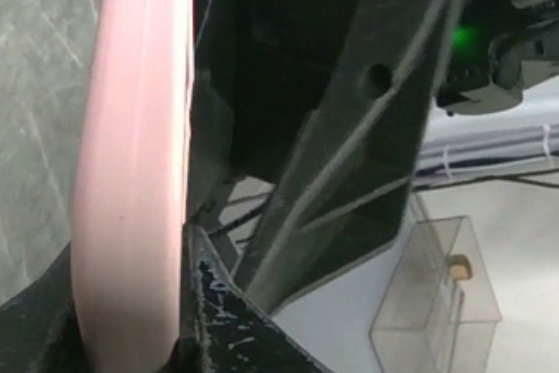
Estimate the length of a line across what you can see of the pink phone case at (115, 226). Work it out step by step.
Physical span: about 1.1 cm
Opposite edges: (73, 225), (182, 228)
Apparent span = sqrt((182 - 73)^2 + (228 - 225)^2) = 109 px
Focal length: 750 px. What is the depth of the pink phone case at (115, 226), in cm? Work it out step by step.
Depth = focal length * physical span / apparent span = 750 * 1.1 / 109 = 7.6 cm
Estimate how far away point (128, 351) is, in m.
0.082
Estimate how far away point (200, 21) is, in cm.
21.5
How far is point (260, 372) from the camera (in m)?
0.078
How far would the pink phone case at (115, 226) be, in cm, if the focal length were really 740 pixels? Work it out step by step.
Depth = focal length * physical span / apparent span = 740 * 1.1 / 109 = 7.5 cm
